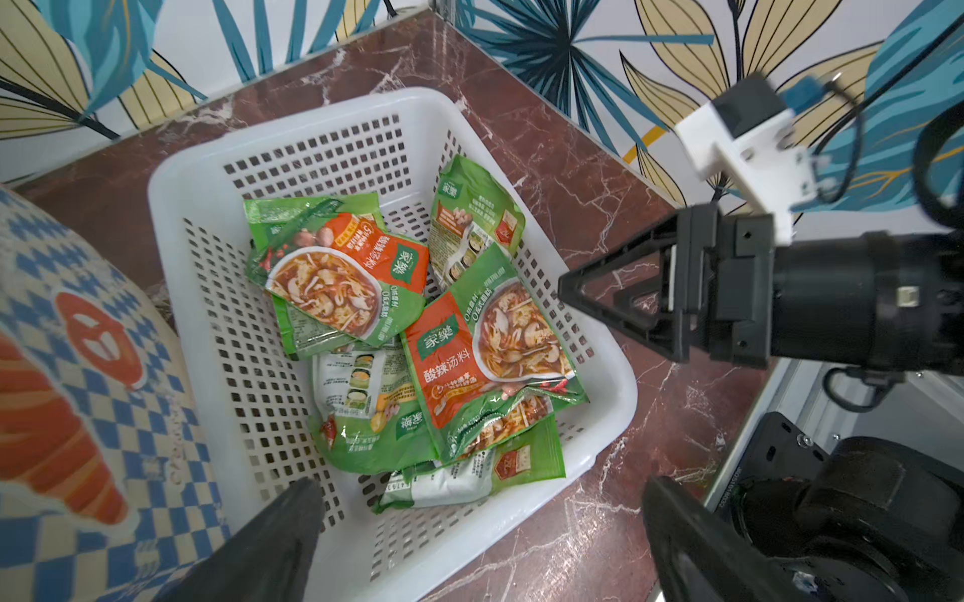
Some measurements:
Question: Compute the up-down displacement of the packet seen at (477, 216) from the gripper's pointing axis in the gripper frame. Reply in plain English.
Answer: 0.8 cm up relative to the gripper axis.

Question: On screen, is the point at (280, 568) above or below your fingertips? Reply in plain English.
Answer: The point at (280, 568) appears below the fingertips in the picture.

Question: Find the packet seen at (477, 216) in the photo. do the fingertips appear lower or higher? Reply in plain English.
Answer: In the photo, the fingertips appear lower than the packet seen at (477, 216).

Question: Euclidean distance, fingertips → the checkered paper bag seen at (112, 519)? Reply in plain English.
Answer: approx 14.0 cm

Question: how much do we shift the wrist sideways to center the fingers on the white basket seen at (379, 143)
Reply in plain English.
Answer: It comes to 10.6 cm left.

